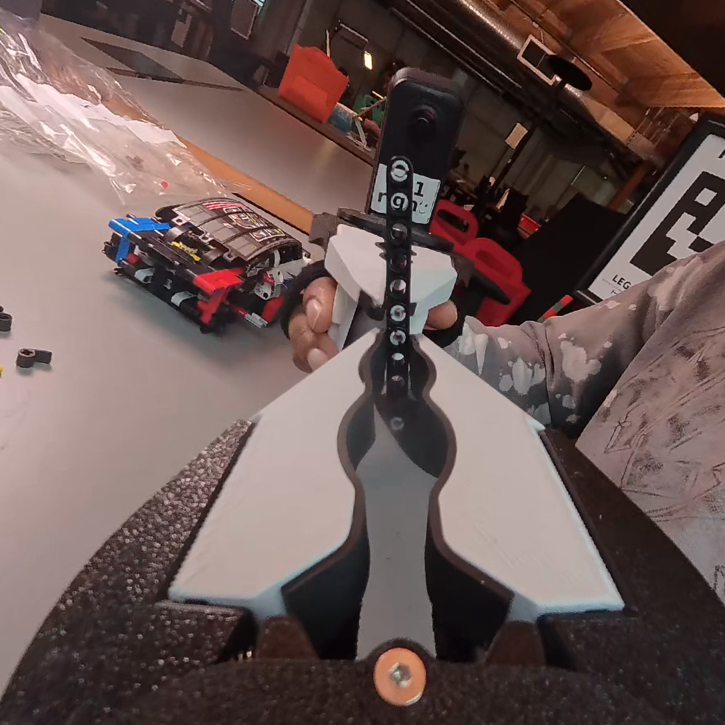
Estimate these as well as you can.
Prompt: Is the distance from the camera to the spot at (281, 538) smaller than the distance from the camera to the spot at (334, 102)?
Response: Yes.

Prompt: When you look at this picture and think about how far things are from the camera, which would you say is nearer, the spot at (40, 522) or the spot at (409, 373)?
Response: The spot at (409, 373).

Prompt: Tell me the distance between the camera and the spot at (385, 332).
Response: 13.8 centimeters.

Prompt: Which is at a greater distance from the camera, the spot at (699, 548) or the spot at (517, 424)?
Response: The spot at (699, 548).

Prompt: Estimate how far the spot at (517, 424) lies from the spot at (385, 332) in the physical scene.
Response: 5.6 centimeters.

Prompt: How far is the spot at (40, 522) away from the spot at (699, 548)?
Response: 31.2 centimeters.

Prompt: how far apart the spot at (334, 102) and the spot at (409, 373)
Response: 295.1 centimeters.

